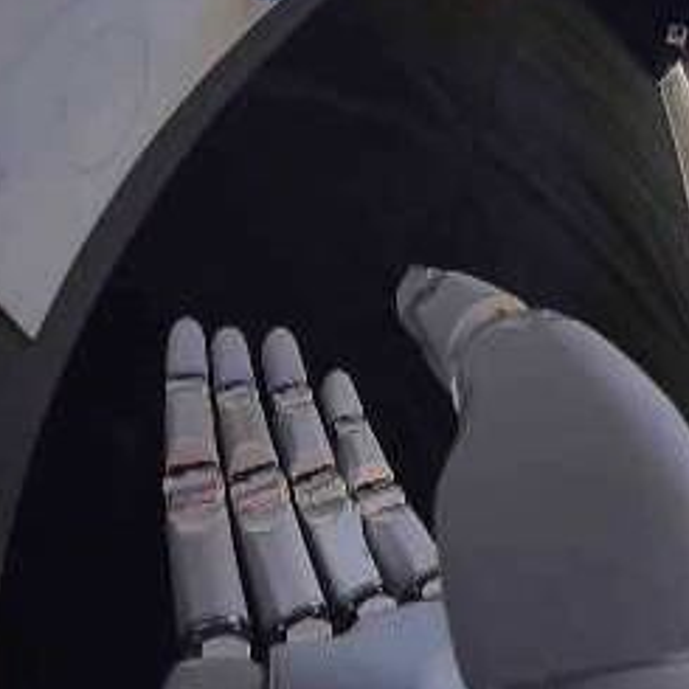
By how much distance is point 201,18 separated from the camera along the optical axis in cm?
21.0

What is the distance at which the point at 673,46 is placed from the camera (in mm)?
1854

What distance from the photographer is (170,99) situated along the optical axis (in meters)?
0.229

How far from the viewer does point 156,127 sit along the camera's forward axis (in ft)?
0.749
